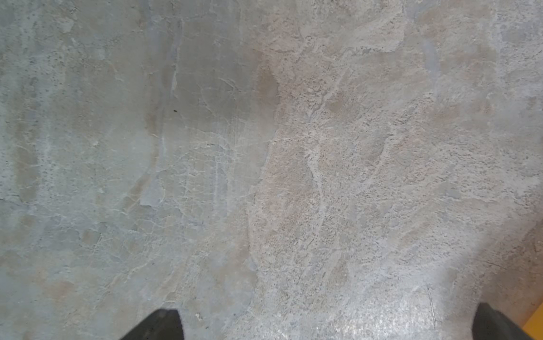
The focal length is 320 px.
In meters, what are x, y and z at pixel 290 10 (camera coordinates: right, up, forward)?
(0.012, 0.094, 0.197)

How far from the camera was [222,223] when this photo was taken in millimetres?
214

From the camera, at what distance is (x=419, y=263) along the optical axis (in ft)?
0.676

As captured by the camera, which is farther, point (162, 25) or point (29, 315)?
point (29, 315)

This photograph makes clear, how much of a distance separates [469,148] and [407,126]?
4.5cm

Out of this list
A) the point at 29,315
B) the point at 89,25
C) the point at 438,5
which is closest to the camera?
the point at 438,5

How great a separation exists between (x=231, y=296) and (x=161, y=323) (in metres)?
0.126

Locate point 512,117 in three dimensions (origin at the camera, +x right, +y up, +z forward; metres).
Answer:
(0.163, 0.032, 0.191)

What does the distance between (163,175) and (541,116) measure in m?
0.253

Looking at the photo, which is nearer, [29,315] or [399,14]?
[399,14]

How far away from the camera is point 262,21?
0.199 m

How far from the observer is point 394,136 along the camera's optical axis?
7.85 inches

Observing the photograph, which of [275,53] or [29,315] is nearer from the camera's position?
[275,53]

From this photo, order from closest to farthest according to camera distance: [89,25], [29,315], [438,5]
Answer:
[438,5] < [89,25] < [29,315]

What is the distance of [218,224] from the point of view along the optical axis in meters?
0.214

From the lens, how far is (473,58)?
18.9 cm

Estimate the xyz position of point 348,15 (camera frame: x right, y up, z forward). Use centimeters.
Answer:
(4.9, 9.3, 19.4)

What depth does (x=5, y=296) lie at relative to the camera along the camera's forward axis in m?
0.229

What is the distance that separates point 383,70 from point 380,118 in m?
0.030

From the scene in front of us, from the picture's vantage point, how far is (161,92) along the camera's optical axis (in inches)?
8.22

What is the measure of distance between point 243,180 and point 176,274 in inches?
2.64

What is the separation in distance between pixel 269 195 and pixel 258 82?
0.067 m

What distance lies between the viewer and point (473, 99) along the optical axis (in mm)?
192
